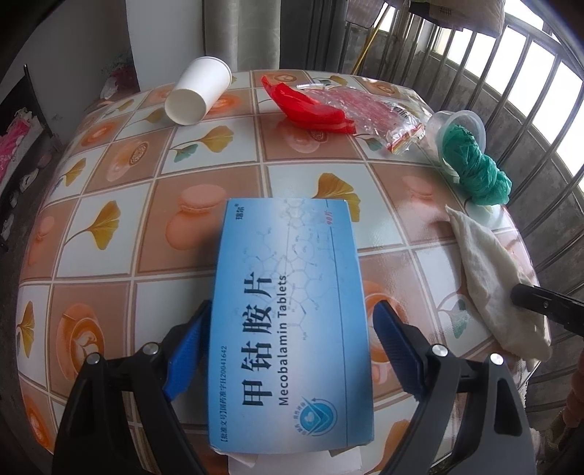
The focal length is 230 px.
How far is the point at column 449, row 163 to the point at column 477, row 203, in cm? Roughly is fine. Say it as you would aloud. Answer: Six centimetres
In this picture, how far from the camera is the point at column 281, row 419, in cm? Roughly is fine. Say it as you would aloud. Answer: Seven centimetres
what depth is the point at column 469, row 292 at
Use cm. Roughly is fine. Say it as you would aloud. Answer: Thirteen centimetres
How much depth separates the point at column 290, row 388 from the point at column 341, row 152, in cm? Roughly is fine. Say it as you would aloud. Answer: Thirteen centimetres
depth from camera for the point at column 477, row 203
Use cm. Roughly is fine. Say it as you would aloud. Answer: Eighteen centimetres
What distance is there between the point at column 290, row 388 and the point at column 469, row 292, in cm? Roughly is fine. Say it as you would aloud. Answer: Fifteen centimetres
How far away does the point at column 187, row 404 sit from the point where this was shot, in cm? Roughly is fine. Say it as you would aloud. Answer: Nine centimetres
